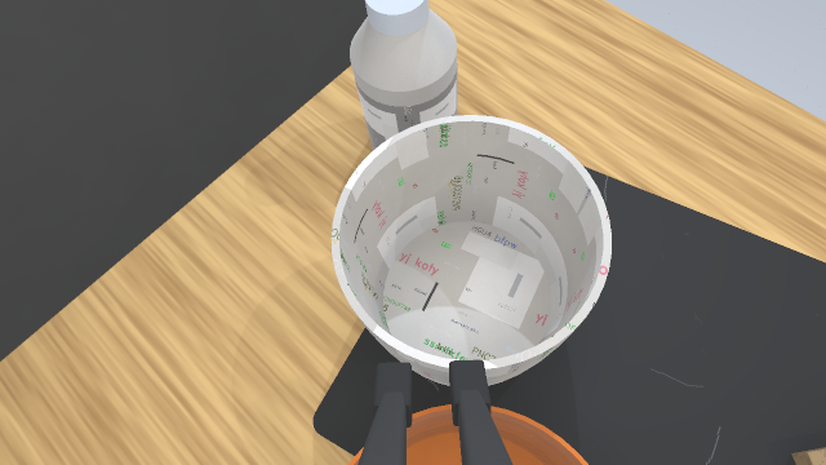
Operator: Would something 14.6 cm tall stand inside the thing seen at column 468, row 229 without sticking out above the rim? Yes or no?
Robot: no
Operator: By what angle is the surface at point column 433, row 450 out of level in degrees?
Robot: 0
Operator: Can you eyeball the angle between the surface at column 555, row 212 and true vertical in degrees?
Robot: 5
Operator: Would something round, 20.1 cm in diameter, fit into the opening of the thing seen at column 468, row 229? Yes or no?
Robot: no
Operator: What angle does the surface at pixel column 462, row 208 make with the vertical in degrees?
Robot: 7
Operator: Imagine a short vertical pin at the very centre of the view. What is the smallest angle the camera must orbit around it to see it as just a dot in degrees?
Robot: 25
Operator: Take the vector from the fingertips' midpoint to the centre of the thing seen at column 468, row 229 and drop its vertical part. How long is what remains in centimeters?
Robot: 7.0
